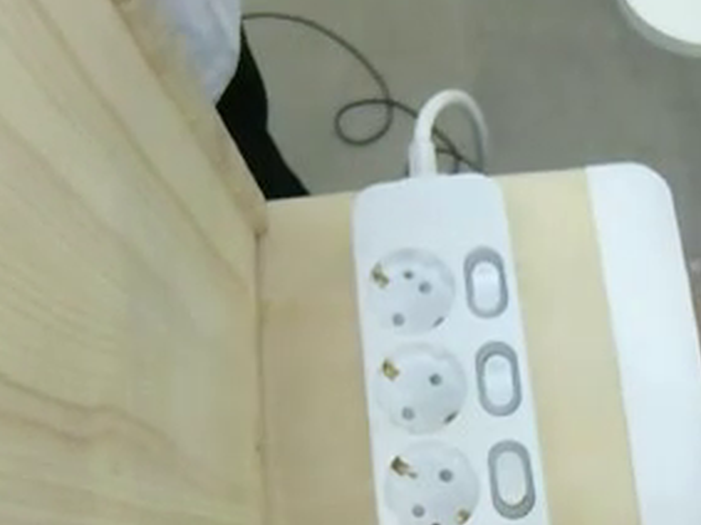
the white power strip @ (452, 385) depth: 36.1 cm
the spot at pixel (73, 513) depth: 19.4 cm
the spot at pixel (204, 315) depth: 32.9 cm
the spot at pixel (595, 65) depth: 154.1 cm
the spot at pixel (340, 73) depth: 160.1 cm
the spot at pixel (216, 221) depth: 36.0 cm
